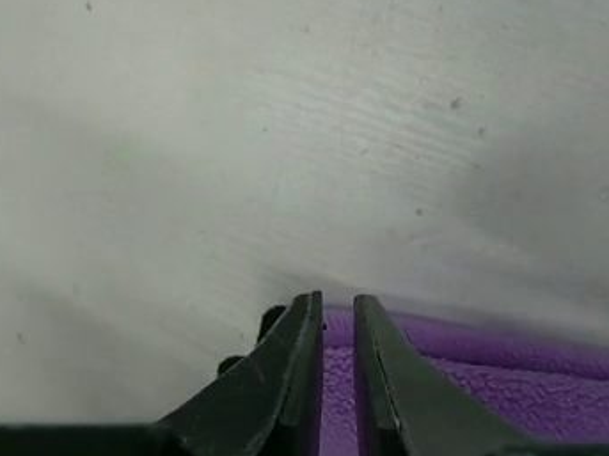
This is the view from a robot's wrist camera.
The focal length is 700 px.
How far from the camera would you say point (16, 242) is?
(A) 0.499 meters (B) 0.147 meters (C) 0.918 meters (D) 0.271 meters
D
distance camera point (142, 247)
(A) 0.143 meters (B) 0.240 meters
B
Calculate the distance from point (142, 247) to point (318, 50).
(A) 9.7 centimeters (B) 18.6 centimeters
A
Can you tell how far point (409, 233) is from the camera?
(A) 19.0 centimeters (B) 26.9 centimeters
A
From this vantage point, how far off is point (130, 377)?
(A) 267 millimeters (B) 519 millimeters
A
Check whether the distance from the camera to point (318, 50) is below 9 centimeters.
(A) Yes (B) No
B
